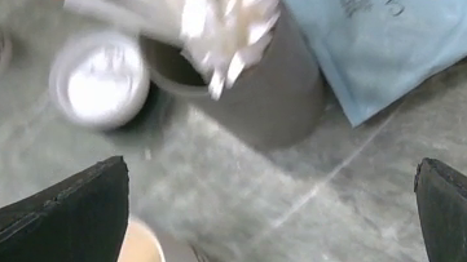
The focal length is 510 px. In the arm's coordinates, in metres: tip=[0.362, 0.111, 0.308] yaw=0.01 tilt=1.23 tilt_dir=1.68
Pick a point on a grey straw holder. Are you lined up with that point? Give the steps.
Grey straw holder: pixel (271, 110)
Spot straight below the gripper: (383, 247)
Gap right in the image ≈ -0.068 m
Gap up in the image ≈ 0.094 m
Image right, in the arm's axes = (cos(yaw), sin(yaw)) = (cos(0.01), sin(0.01)) = (1.000, 0.010)
Image up, in the arm's axes = (-sin(yaw), cos(yaw)) = (-0.010, 1.000)
Move = gap right × image right + gap up × image up = -0.068 × (1.000, 0.010) + 0.094 × (-0.010, 1.000) = (-0.069, 0.093) m
New position = tip + move = (0.362, 0.111) + (-0.069, 0.093) = (0.293, 0.204) m
Distance to move = √((-0.069)² + 0.093²) = 0.116 m
Lined up (within 0.02 m)? 0.116 ≥ 0.02, so no
